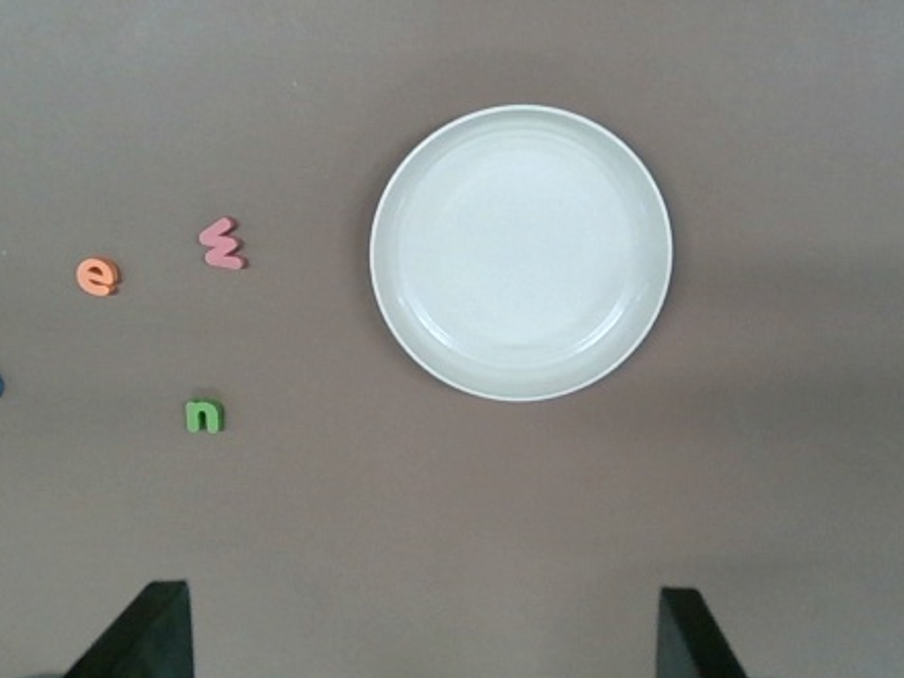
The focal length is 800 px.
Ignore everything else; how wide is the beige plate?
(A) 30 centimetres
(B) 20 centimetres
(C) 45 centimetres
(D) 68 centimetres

(B)

